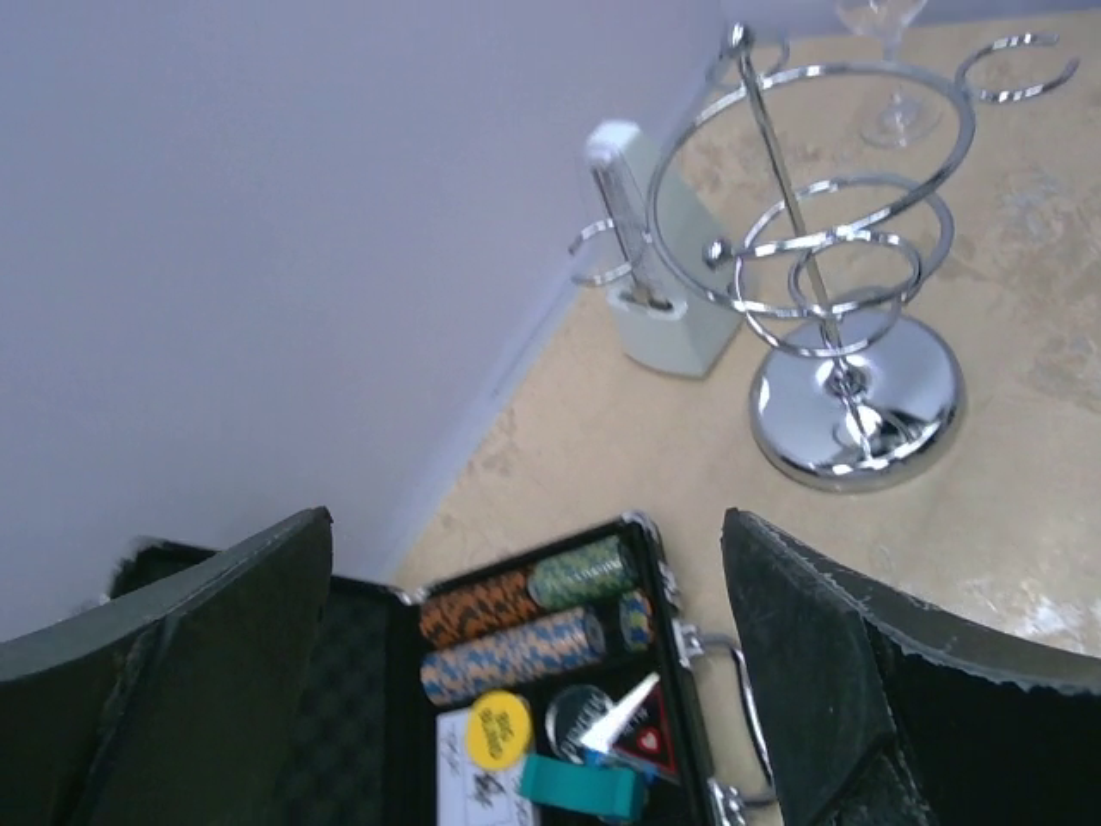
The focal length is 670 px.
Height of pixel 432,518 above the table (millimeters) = 0
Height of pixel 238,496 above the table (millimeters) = 147
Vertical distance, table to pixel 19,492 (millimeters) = 275
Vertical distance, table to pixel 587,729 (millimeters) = 23
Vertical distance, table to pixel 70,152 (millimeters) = 378
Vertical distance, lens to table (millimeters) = 454
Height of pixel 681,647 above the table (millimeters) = 35
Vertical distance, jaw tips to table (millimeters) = 337
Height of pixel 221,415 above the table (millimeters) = 200
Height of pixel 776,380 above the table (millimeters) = 20
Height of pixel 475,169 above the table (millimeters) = 155
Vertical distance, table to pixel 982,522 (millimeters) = 0
